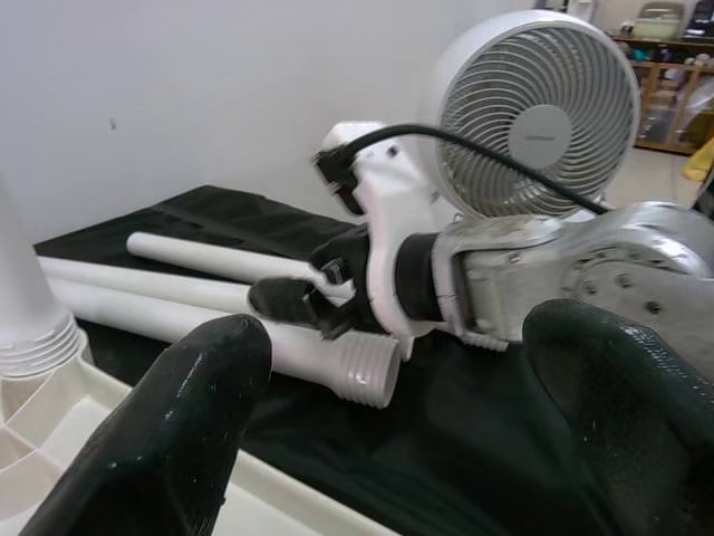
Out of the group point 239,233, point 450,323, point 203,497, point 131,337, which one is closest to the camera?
point 203,497

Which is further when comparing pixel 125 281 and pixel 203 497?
pixel 125 281

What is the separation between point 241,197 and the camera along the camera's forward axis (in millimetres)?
659

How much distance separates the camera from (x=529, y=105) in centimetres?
56.6

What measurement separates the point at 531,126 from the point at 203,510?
1.994ft

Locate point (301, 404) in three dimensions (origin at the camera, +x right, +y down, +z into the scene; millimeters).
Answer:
(-41, 94, 316)

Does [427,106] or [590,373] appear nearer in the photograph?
[590,373]

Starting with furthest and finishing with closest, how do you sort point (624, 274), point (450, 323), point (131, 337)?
point (131, 337) → point (450, 323) → point (624, 274)

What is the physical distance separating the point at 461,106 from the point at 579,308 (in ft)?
1.732

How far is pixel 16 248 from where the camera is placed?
10.65 inches

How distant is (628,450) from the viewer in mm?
71

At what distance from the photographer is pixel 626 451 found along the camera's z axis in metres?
0.071

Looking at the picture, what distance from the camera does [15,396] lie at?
0.945 ft

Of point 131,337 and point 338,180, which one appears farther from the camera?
point 131,337

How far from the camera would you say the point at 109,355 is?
35.3 centimetres

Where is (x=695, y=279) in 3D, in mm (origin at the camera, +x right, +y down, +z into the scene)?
(122, 3, 161)

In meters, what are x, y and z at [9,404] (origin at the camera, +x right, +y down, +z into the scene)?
(-0.224, 0.085, 0.286)

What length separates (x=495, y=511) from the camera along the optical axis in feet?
0.831

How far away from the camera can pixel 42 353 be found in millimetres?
298

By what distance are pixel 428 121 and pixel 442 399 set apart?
394mm

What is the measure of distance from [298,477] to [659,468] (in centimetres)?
23.8

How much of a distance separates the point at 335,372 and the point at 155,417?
0.848 ft
